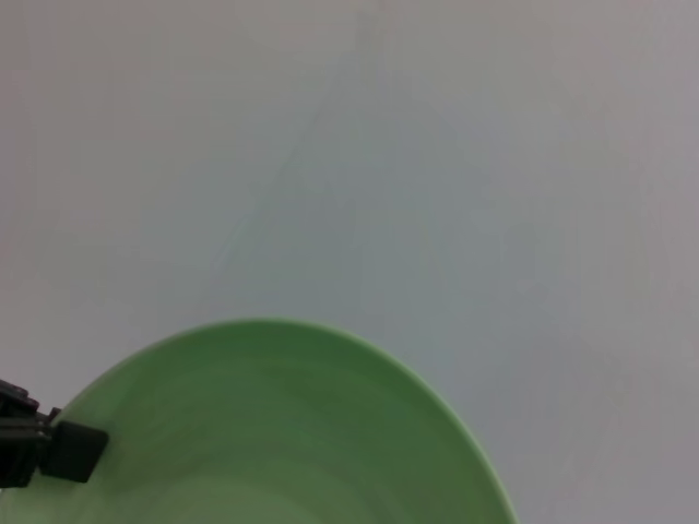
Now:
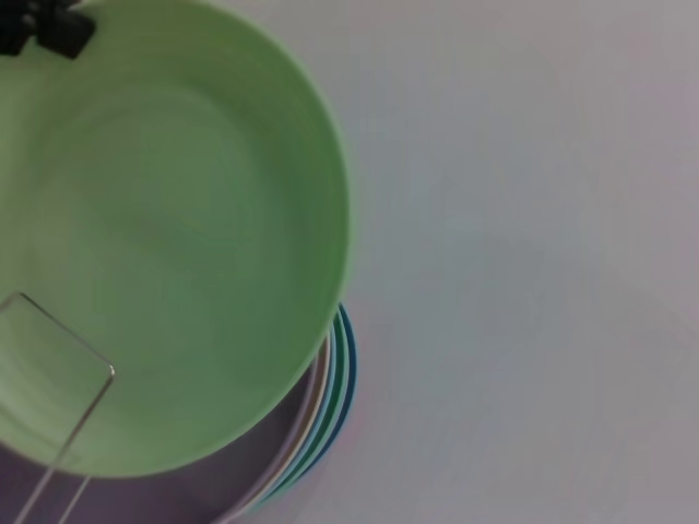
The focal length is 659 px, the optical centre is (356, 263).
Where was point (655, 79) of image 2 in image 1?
[678, 170]
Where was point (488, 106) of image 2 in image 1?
[517, 212]
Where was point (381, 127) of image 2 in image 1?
[416, 242]
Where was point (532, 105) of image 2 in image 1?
[560, 207]
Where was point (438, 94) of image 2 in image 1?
[467, 205]
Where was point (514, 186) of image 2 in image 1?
[554, 287]
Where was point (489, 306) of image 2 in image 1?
[547, 410]
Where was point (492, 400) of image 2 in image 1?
[563, 509]
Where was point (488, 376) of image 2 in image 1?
[556, 483]
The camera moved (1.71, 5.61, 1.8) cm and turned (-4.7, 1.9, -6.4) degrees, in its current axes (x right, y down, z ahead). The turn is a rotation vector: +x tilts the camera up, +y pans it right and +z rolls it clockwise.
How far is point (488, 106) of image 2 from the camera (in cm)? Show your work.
In image 1: (517, 212)
Lens distortion: small
Without the rotation = (517, 212) rotated by (4.7, -1.9, 6.4) degrees = (503, 175)
Disparity in y = 175 - 106 = 69 px
Pixels from centre = 175 - 263 = -88 px
Depth = (focal length × move down - pixels from centre × move ahead) / disparity = (659 × 5.61 - (-88) × 1.8) / 69 = (3696.99 - (-158.4)) / 69 = 3855.39 / 69 = 55.9 cm
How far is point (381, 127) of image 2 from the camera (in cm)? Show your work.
In image 1: (416, 242)
Lens distortion: small
Without the rotation = (416, 242) rotated by (4.7, -1.9, 6.4) degrees = (399, 193)
Disparity in y = 193 - 127 = 66 px
Pixels from centre = 193 - 263 = -70 px
Depth = (focal length × move down - pixels from centre × move ahead) / disparity = (659 × 5.61 - (-70) × 1.8) / 66 = (3696.99 - (-126)) / 66 = 3822.99 / 66 = 57.9 cm
